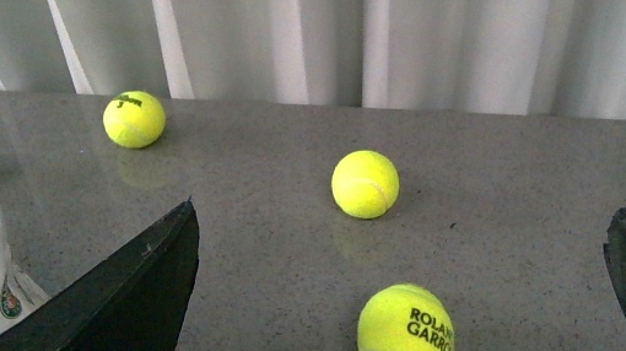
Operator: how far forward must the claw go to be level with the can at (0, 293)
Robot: 0.086 m
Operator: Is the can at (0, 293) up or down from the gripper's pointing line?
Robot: Down
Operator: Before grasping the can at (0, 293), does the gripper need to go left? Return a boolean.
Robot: True
